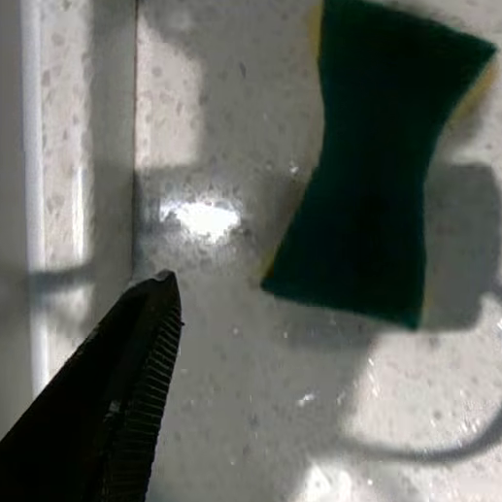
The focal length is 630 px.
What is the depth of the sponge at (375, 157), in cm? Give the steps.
True size ~ 9.6 cm
Opposite edges: (338, 309), (412, 14)
Size in the image = sqrt((412 - 338)**2 + (309 - 14)**2) = 304 px
Depth = focal length * true size / size in the image = 630 * 9.6 / 304 = 19.9 cm
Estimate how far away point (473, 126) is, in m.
0.207
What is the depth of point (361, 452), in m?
0.231
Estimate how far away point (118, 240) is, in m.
0.199
